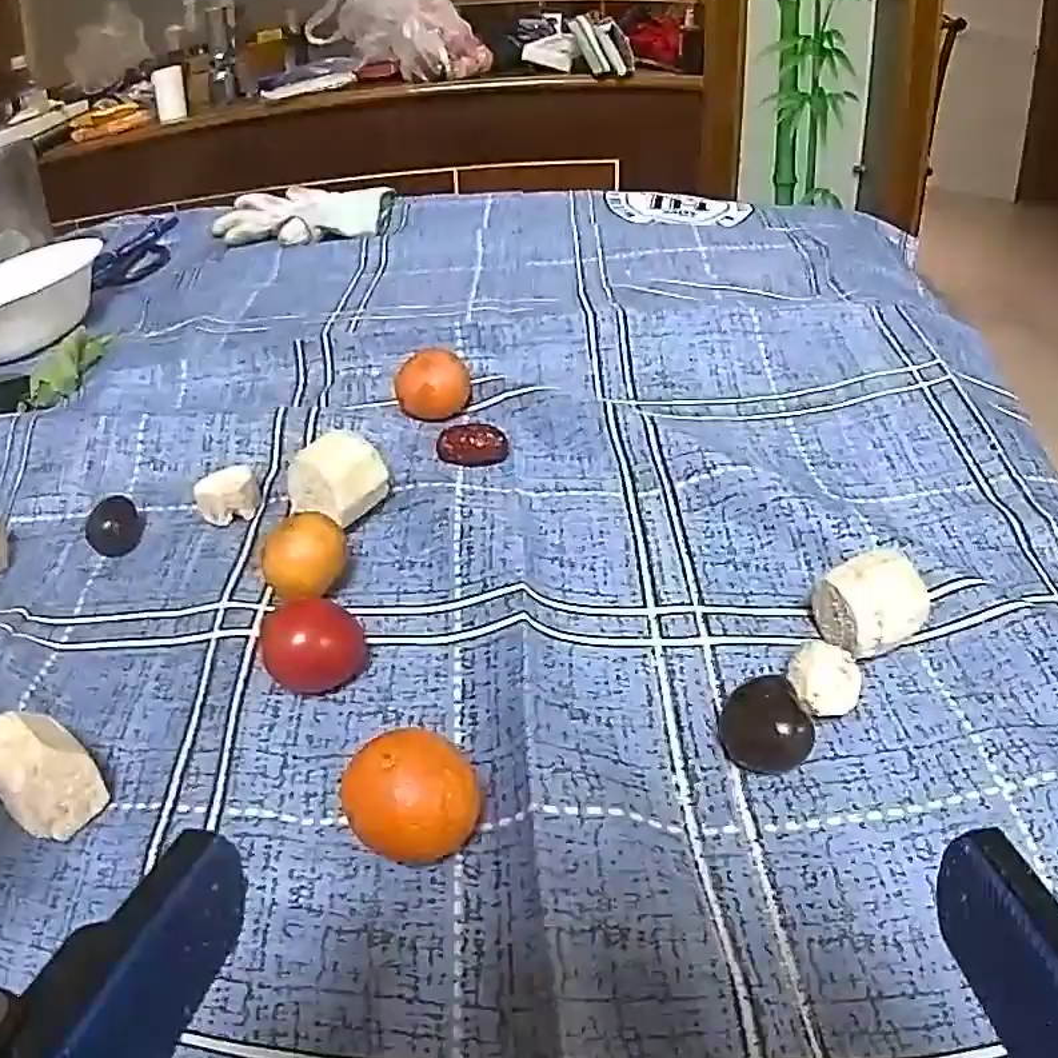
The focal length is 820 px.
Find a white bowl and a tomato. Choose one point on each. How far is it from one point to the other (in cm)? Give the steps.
White bowl: at (31, 299), depth ≈ 44.0 cm
Tomato: at (312, 647), depth ≈ 23.8 cm
Difference in the image plane ≈ 37.1 cm
Depth difference = 44.0 - 23.8 = 20.2 cm
Distance = sqrt(difference in the image plane^2 + depth difference^2) = sqrt(37.1^2 + 20.2^2) = 42.2 cm
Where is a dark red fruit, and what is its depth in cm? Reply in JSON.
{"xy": [475, 443], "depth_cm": 34.0}
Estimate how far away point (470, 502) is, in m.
0.319
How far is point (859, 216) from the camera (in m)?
0.646
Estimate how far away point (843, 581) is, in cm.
24.8
